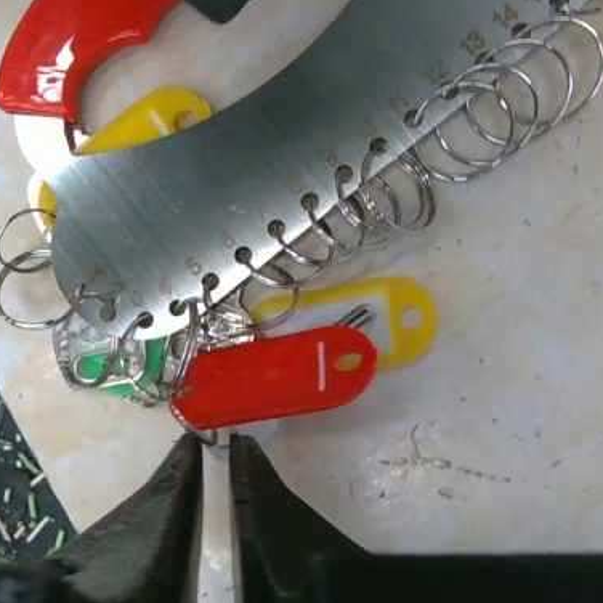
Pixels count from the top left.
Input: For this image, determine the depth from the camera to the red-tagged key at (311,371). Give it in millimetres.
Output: about 136 mm
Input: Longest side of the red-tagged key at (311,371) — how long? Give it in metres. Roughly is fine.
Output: about 0.05 m
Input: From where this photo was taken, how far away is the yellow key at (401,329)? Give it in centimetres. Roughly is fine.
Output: about 15 cm
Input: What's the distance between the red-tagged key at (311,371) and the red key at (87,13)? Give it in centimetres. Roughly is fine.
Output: about 10 cm
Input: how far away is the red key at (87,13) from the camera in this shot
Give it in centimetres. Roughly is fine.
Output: about 15 cm
